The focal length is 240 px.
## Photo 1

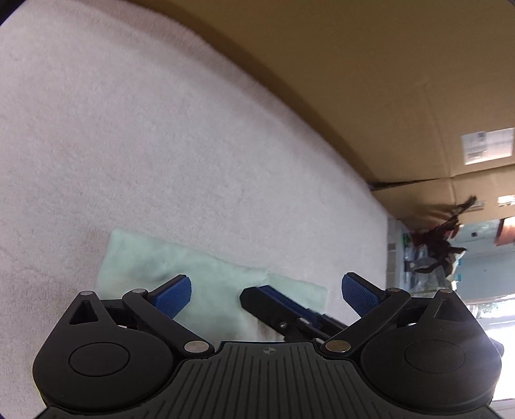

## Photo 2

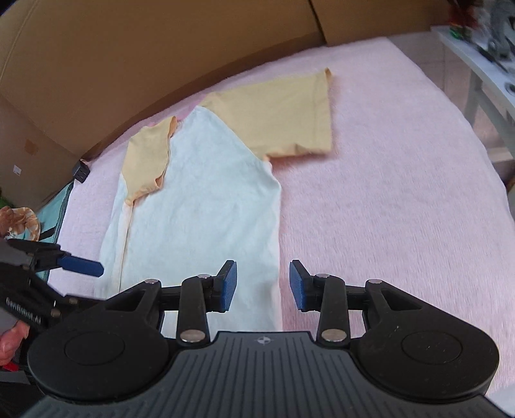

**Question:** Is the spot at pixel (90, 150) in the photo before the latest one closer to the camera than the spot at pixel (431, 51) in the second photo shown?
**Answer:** Yep.

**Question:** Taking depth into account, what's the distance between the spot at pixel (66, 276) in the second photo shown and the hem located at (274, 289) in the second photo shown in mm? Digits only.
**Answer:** 476

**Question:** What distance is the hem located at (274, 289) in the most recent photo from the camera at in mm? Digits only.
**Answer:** 178

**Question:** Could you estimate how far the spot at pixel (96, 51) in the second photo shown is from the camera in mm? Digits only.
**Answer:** 265

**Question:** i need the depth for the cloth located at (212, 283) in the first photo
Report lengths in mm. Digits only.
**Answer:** 180

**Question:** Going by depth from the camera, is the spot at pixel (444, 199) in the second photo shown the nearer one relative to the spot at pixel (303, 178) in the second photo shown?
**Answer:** Yep.

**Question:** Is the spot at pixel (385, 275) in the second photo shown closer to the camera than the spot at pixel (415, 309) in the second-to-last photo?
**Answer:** Nope.

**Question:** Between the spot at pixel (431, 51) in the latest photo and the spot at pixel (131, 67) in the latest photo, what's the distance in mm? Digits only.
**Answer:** 526

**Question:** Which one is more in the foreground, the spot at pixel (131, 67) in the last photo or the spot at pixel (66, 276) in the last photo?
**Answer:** spot at pixel (131, 67) in the last photo

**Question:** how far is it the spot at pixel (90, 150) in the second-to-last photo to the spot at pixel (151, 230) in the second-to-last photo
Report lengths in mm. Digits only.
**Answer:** 78

